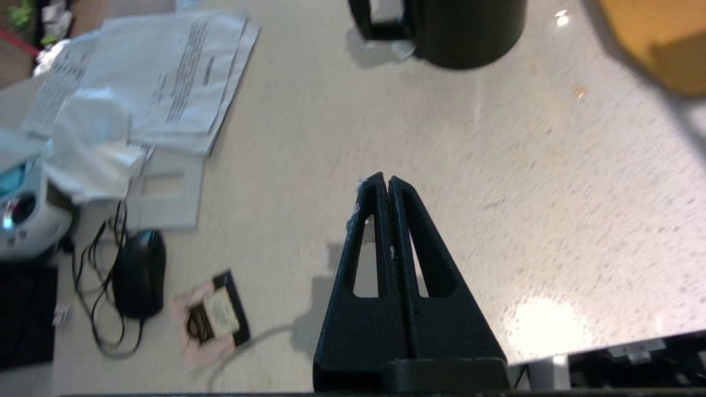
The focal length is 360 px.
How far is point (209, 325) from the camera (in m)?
0.44
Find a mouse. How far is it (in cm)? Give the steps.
Pixel: (140, 273)
Edges: (134, 319), (141, 231)
Apparent size = √((141 - 134)² + (319 - 231)²) = 88 px
Real size ≈ 11.7 cm
Distance from the camera = focal length × real size / apparent size = 360 × 11.7 / 88 = 47.9 cm
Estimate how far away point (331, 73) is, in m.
0.47
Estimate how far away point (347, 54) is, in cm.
47.3
